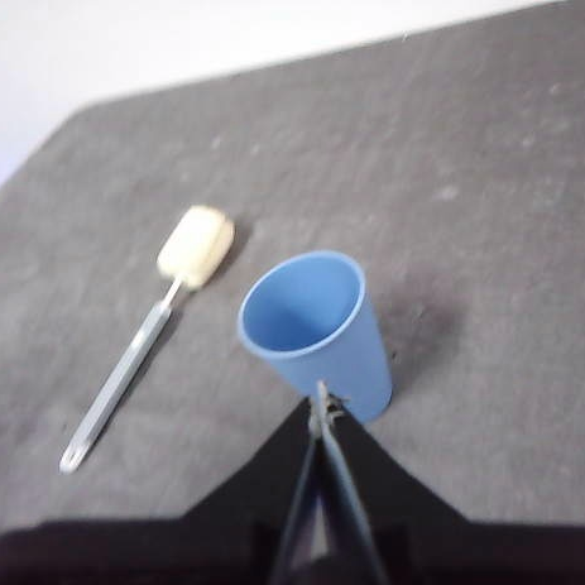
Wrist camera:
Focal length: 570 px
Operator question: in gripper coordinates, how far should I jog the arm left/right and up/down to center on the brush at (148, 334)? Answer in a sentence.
You'd move 15.7 cm left and 14.5 cm down.
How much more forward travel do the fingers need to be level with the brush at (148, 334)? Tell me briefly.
36.2 cm forward.
